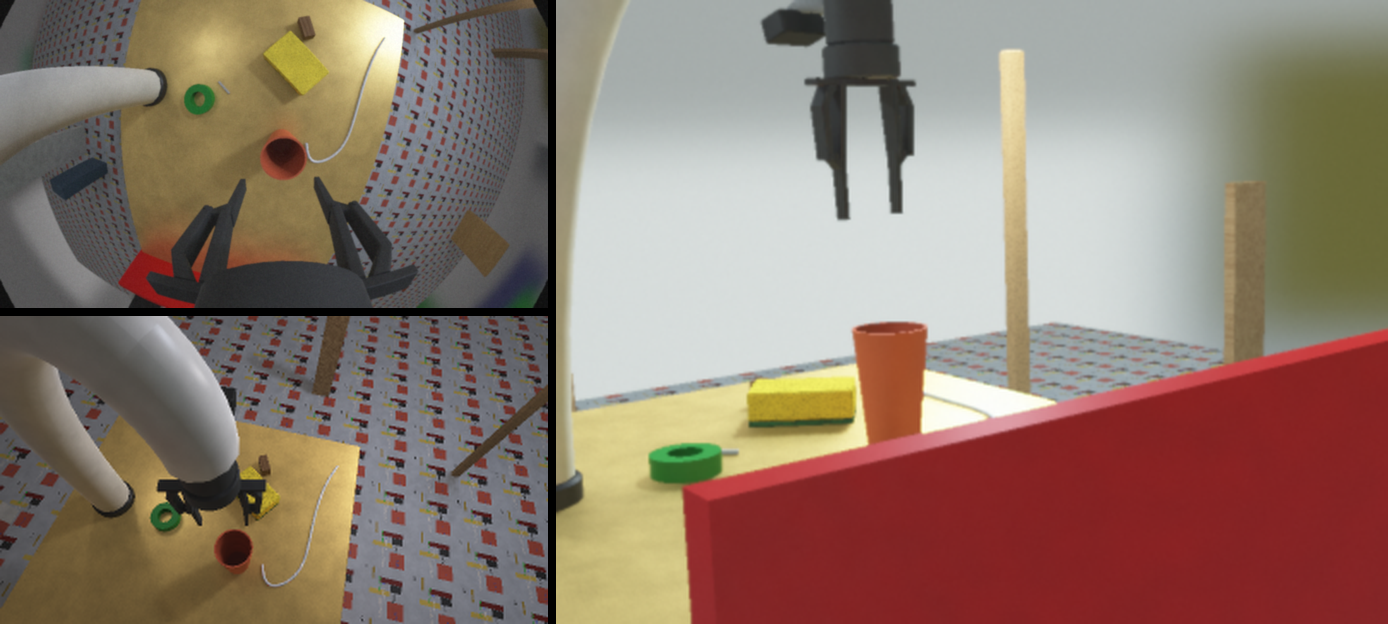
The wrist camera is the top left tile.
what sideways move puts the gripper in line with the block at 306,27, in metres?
0.052 m to the right
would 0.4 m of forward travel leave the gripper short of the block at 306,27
no
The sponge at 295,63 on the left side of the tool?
no
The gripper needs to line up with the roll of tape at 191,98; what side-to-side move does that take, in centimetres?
18.0 cm to the left
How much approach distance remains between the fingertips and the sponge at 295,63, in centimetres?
18.0 cm
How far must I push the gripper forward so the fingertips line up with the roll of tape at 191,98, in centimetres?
20.0 cm
